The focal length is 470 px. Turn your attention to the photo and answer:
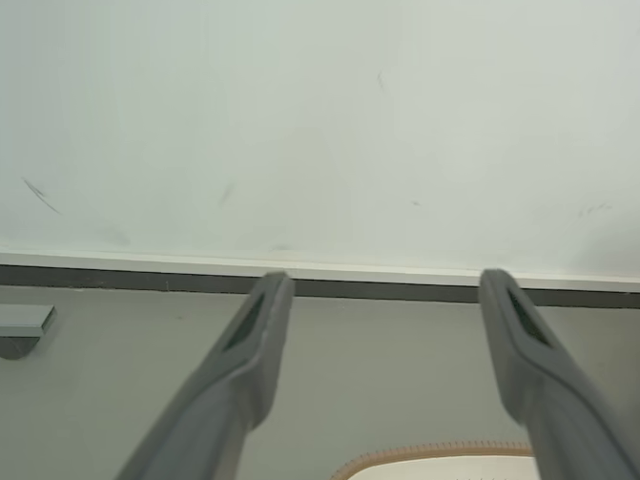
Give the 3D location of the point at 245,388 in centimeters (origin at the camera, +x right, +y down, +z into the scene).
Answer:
(-1.3, 2.6, 8.3)

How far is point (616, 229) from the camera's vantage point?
0.722m

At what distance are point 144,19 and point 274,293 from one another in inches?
22.81

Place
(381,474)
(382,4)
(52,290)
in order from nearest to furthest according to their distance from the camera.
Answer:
(381,474) → (382,4) → (52,290)

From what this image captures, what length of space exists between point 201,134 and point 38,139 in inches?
8.60

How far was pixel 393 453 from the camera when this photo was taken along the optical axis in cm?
42.5

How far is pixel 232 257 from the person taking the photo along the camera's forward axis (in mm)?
771

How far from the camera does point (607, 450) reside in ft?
0.192

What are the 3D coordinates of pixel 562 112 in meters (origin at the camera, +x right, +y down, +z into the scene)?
(0.337, -0.179, 0.612)

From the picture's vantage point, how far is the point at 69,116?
0.647m

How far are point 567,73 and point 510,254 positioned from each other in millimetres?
303

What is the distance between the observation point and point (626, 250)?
74.7cm

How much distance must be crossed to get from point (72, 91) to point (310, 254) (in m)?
0.393

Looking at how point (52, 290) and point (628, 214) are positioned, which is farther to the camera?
point (52, 290)

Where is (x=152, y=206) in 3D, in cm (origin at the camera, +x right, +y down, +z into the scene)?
(-24.5, -4.9, 72.1)

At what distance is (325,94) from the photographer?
2.022ft

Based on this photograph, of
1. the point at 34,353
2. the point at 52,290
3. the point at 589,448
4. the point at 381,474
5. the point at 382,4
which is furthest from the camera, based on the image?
the point at 52,290

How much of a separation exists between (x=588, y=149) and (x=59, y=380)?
2.674 feet

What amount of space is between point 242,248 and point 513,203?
0.435 metres

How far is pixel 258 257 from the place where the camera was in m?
0.771

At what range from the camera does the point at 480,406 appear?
0.645 meters

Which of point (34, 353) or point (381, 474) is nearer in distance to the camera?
point (381, 474)

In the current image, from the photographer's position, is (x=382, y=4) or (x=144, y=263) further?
(x=144, y=263)
